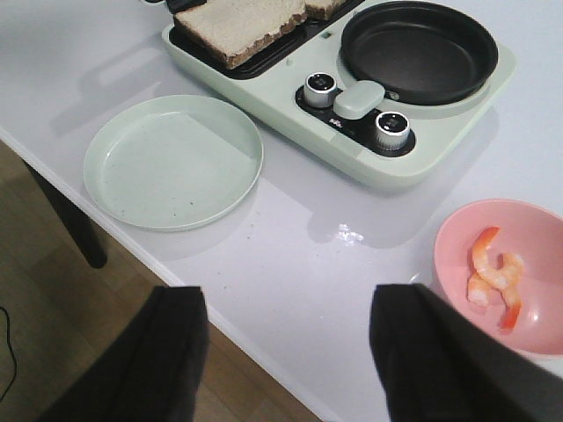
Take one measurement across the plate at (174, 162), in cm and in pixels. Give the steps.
Actual span ≈ 18.4 cm
Opposite edges: (84, 163), (261, 163)
Span in the image = 261 - 84 = 177 px
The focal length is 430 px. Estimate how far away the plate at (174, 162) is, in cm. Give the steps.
Depth = focal length · actual span / span in the image = 430 · 18.4 / 177 = 44.7 cm
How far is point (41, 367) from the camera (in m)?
1.163
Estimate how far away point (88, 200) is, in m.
0.448
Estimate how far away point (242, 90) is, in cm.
46.3
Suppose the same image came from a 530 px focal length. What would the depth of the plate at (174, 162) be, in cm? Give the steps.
Depth = focal length · actual span / span in the image = 530 · 18.4 / 177 = 55.1 cm
